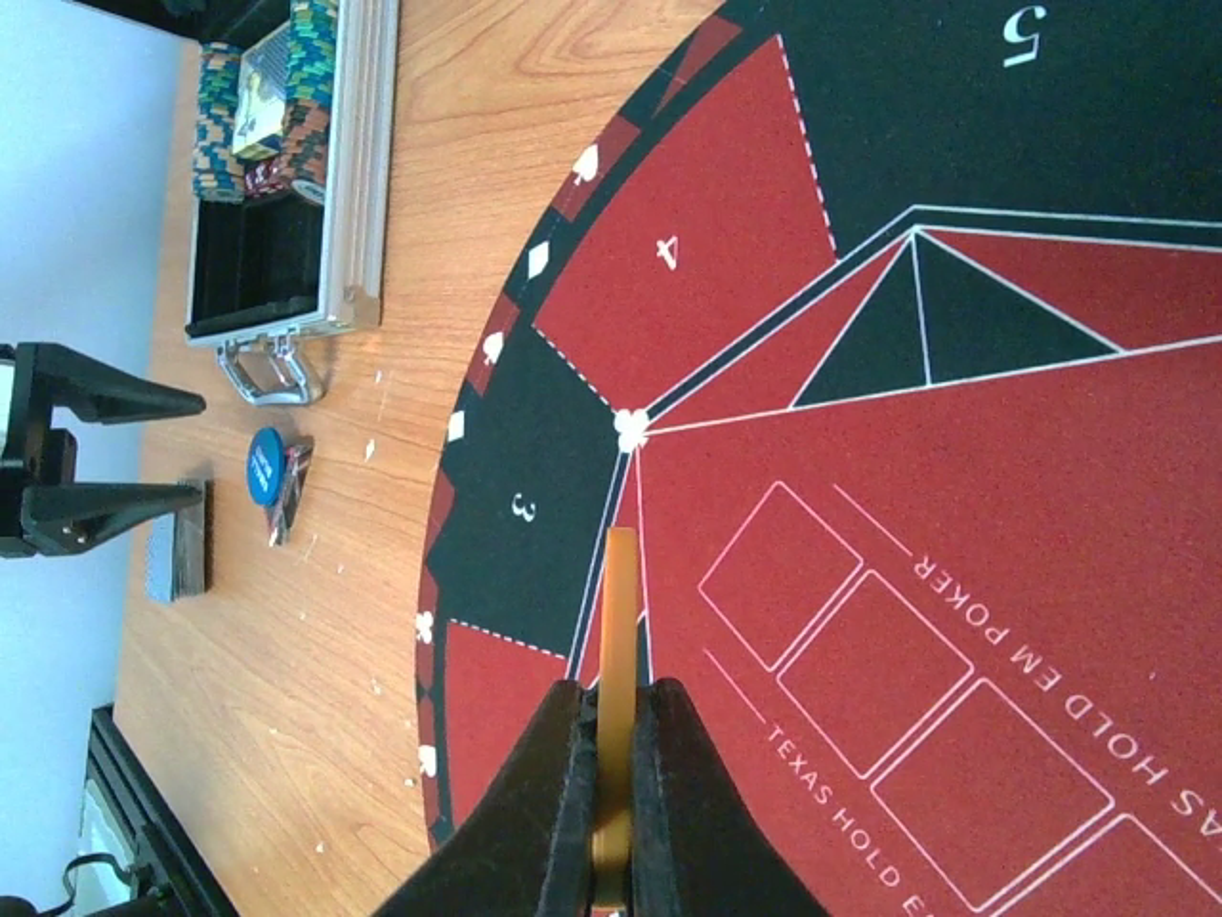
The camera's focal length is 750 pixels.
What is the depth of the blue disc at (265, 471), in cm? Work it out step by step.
Physical size ≈ 4.8 cm
Endpoints: (265, 428), (265, 505)
Size in pixels = 505 − 428 = 77 px
Depth = focal length × physical size ÷ size in pixels = 750 × 4.8 ÷ 77 = 46.8 cm
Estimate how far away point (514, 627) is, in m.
0.30
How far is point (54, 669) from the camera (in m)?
0.71
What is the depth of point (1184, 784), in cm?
15.2
